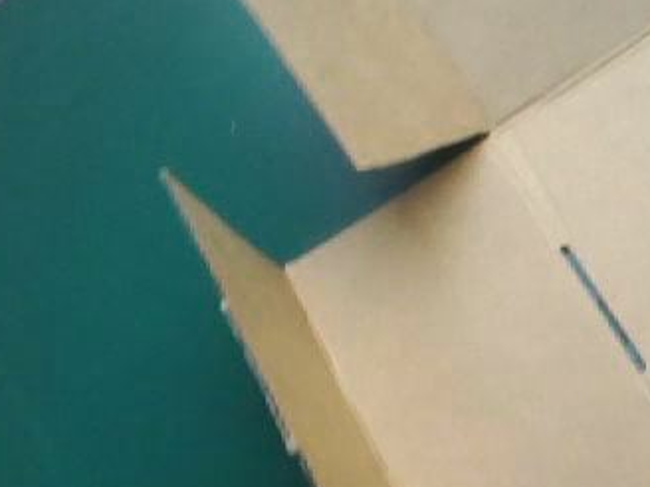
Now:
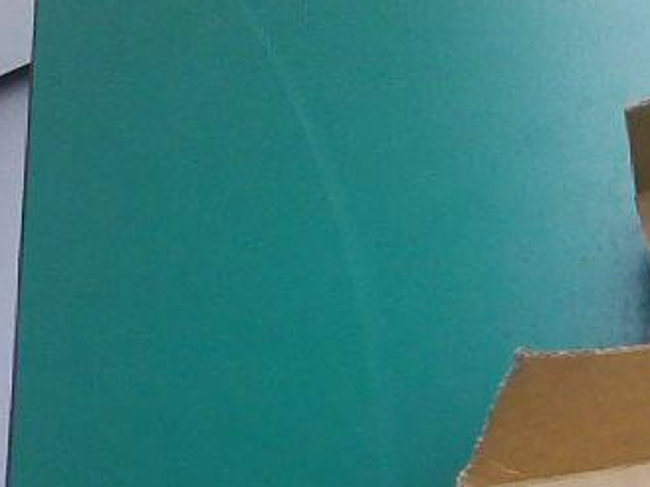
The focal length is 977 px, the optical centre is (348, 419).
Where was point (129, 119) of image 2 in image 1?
out of view
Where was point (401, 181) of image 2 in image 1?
[81, 371]
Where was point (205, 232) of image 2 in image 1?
out of view
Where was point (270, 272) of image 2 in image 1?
out of view
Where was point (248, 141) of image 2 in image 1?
out of view
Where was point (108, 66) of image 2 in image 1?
out of view
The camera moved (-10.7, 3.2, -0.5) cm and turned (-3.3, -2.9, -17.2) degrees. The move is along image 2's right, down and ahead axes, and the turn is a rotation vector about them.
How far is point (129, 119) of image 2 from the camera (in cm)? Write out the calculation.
Match in image 1: out of view, so can't triangulate
Depth ≈ 51.4 cm
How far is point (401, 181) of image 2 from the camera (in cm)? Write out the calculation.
Match in image 1: (81, 371)
Lens distortion: small
Without the rotation = (81, 371) rotated by (3.3, 2.9, 17.2) degrees = (165, 247)
Parallax in x = 165 − 401 = -236 px
Pixels from centre = 165 − 348 = -183 px
Depth = (focal length × move right − pixels from centre × move ahead) ÷ parallax = (977 × (-10.7) − (-183) × (-0.5)) ÷ (-236) = (-10453.9 − 91.5) ÷ (-236) = -10545.4 ÷ (-236) = 44.7 cm
